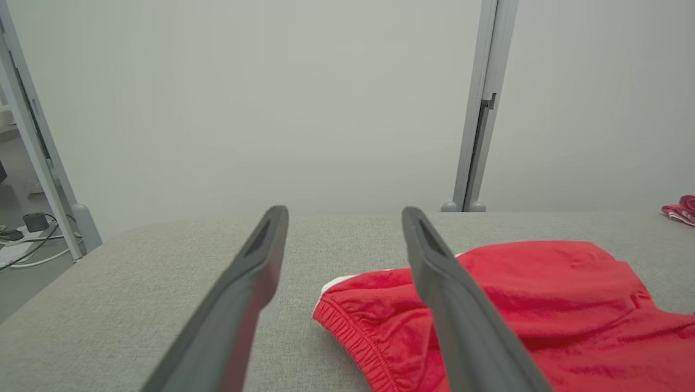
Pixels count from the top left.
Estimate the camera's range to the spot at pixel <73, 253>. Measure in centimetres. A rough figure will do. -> It's 97 cm away.
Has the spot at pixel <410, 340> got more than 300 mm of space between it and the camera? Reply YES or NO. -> NO.
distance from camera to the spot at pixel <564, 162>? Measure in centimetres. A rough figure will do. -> About 70 cm from the camera.
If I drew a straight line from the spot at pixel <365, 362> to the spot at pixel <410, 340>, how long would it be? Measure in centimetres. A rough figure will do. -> About 4 cm, straight-line.
